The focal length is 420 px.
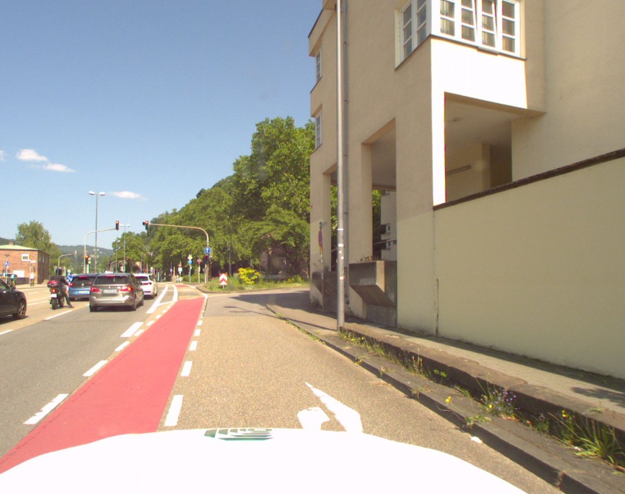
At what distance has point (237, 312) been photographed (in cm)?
1522

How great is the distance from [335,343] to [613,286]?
4.38m

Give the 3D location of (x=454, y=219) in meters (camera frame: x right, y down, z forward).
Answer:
(2.72, -0.53, 9.18)

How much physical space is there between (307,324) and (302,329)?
0.72 meters

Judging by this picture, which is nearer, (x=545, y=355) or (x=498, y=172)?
(x=545, y=355)

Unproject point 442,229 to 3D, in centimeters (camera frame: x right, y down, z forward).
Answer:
(260, -34, 960)

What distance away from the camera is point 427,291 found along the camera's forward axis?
32.6ft

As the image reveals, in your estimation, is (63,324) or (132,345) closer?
(132,345)

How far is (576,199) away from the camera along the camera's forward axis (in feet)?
22.1

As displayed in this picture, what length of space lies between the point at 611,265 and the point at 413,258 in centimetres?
454

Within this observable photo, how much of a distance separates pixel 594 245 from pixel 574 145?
5928 mm

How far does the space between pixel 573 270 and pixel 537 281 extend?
0.60 meters

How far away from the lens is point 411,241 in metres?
10.6

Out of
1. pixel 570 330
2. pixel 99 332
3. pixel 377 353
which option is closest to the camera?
pixel 570 330

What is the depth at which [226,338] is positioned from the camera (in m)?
9.22

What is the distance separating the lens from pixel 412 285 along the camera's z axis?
414 inches

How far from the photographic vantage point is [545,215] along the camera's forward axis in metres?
7.20

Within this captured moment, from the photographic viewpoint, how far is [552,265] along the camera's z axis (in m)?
7.03

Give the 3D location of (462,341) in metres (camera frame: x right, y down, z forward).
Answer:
(2.79, 1.84, 8.78)

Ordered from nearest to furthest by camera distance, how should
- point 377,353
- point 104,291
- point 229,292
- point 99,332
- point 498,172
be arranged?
point 377,353 < point 99,332 < point 104,291 < point 498,172 < point 229,292

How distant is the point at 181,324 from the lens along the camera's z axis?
1137 centimetres

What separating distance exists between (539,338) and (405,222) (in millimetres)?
4383

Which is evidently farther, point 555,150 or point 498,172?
point 498,172
